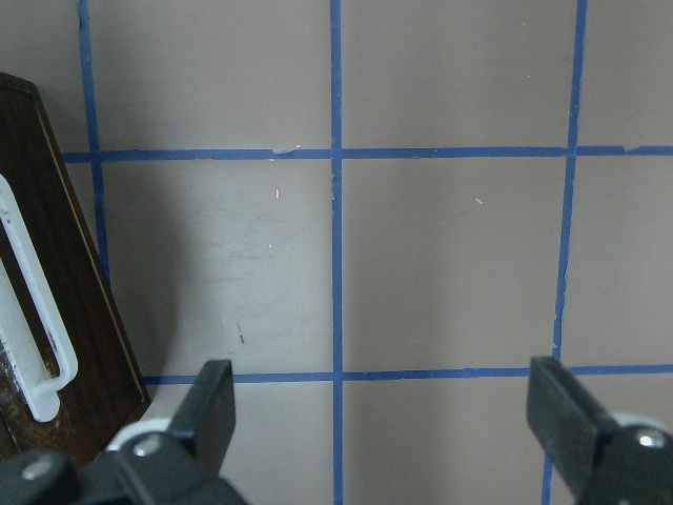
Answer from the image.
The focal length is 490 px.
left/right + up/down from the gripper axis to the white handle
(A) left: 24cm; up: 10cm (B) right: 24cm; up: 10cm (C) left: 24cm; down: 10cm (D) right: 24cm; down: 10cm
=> C
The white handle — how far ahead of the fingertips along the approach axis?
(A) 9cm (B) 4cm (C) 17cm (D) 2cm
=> C
